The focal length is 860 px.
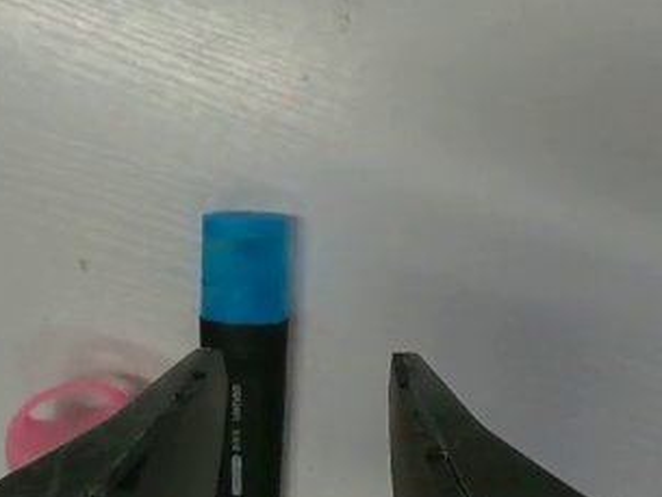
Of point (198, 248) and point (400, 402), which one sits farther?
point (198, 248)

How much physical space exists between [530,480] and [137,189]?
0.204m

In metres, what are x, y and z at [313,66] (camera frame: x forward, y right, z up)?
(0.260, -0.005, 0.055)

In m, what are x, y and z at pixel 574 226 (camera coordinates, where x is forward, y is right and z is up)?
(0.262, 0.075, 0.007)

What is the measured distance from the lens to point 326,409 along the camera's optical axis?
27.8cm

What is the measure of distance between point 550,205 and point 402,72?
61mm

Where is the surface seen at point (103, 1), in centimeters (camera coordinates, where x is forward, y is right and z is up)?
(26.1, -7.0, 7.6)

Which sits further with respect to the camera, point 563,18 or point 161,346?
point 161,346

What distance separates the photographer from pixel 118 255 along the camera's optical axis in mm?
274

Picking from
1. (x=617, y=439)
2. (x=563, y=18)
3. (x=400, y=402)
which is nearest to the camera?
(x=400, y=402)

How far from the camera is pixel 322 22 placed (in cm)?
25.8

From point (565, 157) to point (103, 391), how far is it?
16.0 centimetres

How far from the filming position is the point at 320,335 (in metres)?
0.274

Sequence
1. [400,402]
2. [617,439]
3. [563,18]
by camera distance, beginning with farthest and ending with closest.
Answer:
1. [617,439]
2. [563,18]
3. [400,402]

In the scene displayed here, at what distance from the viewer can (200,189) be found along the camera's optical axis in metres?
0.269

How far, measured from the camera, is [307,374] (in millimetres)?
277

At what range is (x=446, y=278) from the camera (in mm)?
268

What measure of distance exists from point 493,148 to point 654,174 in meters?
0.049

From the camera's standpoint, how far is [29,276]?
0.278 meters

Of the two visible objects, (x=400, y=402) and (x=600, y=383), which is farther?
(x=600, y=383)

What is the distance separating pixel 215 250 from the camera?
0.849ft

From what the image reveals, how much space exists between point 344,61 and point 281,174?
0.039 m

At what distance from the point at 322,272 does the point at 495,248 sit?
0.055 metres
